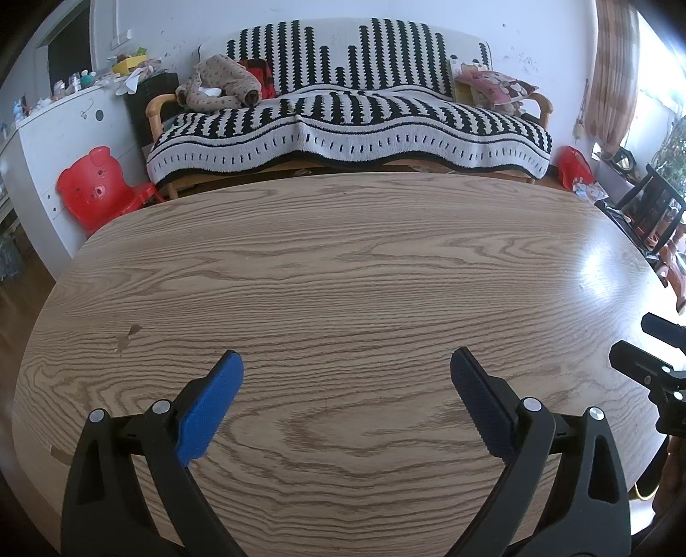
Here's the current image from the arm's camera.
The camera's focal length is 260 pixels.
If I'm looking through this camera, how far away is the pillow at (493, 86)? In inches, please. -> It's roughly 31.1 in from the lens.
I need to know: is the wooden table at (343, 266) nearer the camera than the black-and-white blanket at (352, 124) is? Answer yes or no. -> Yes
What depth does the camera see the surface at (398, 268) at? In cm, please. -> Maybe 26.3 cm.
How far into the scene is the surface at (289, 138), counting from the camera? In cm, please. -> Roughly 75.1 cm from the viewpoint.
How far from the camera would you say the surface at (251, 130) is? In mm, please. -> Roughly 730 mm from the viewpoint.
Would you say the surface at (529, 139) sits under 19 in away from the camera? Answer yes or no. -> No
